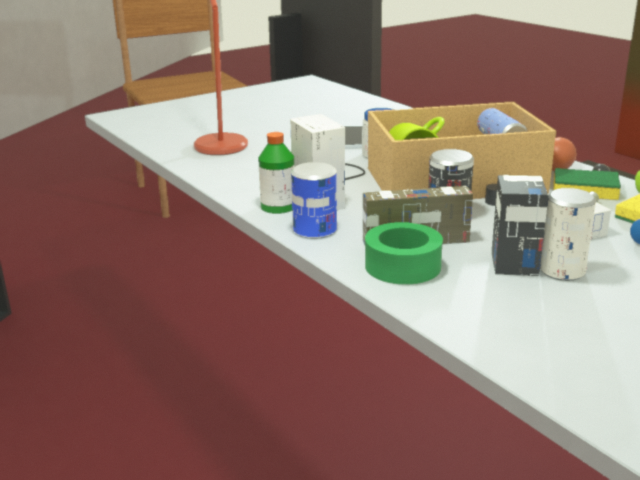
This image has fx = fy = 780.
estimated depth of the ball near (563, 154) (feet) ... 4.9
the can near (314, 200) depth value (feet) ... 4.1
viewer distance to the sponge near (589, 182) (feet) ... 4.6
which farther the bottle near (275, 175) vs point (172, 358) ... point (172, 358)
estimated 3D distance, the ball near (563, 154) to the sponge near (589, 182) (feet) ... 0.4
